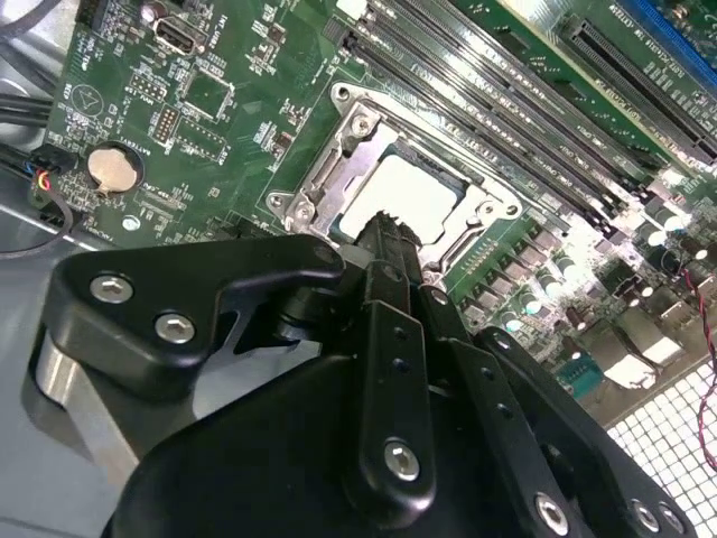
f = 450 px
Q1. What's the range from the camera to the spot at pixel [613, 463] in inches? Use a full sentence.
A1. The spot at pixel [613, 463] lies at roughly 3 in from the camera.

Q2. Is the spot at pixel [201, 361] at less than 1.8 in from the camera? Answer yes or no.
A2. No.

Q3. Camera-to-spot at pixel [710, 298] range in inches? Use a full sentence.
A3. Seen from the camera, the spot at pixel [710, 298] lies at a depth of 9 in.

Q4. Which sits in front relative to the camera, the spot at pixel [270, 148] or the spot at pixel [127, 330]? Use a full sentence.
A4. Depth-wise, of the spot at pixel [270, 148] and the spot at pixel [127, 330], the nearer is the spot at pixel [127, 330].

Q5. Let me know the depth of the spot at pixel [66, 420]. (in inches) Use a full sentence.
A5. In camera coordinates, the spot at pixel [66, 420] has a depth of 3 in.

